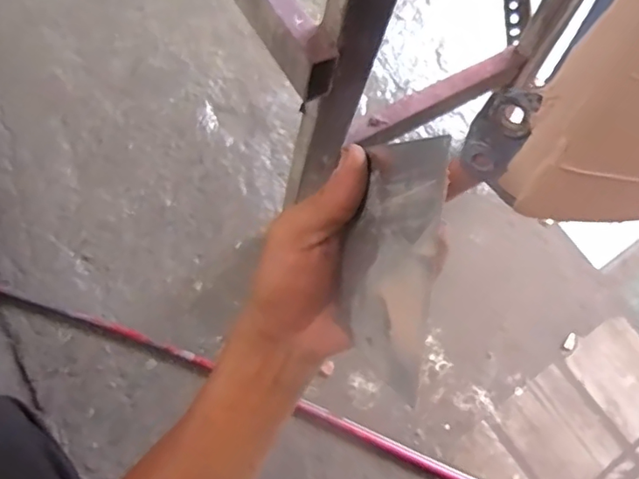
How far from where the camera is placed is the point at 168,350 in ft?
2.37

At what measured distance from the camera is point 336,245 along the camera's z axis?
304 mm

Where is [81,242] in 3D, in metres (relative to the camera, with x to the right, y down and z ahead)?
(-0.340, 0.004, 0.760)

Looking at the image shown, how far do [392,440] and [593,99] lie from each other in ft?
1.91

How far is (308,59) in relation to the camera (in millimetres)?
421

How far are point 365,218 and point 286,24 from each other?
216mm

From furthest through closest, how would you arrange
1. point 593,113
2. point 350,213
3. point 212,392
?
point 212,392, point 350,213, point 593,113

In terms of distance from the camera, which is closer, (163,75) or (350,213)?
(350,213)

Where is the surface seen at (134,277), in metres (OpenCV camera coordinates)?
(-0.262, 0.054, 0.752)

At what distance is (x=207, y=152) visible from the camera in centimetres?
82.3

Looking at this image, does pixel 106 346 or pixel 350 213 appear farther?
pixel 106 346

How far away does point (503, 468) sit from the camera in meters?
0.69

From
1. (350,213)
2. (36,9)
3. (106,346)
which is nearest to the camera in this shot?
(350,213)

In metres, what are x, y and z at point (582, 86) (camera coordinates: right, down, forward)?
(0.105, -0.061, 0.212)

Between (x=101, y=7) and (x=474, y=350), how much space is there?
2.594ft

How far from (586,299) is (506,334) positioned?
0.433ft

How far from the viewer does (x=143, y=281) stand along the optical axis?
74.5cm

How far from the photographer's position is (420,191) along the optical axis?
0.24m

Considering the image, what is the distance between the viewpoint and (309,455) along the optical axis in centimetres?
68.3

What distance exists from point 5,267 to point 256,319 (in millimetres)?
573

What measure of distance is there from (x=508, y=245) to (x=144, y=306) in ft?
1.74

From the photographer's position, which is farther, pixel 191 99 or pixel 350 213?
pixel 191 99

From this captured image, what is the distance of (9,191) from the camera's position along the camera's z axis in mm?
768
